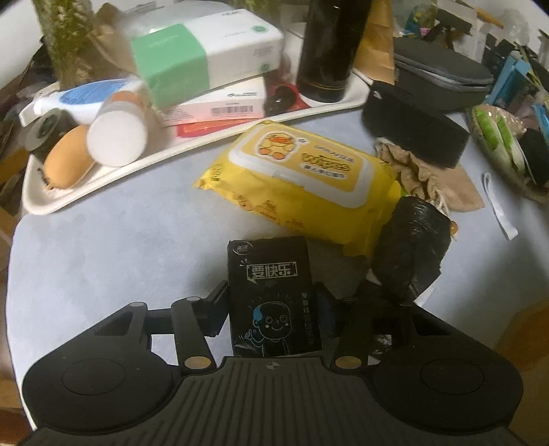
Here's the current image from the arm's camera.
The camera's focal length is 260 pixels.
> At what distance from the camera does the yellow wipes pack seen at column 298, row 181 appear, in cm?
15.3 cm from the camera.
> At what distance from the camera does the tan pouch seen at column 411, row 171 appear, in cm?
18.8 cm from the camera.
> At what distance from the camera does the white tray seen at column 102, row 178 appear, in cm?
18.4 cm from the camera.
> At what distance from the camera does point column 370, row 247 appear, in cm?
15.3 cm from the camera.
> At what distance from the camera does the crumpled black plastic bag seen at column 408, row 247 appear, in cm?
13.1 cm from the camera.
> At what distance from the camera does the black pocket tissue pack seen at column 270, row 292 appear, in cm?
14.2 cm from the camera.
